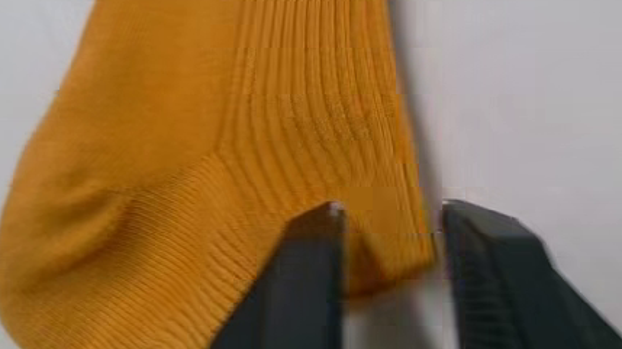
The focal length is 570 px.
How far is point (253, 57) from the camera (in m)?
0.122
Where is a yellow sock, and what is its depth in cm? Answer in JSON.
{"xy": [228, 102], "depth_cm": 11.9}
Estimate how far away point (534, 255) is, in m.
0.074
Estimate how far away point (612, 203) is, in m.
0.105
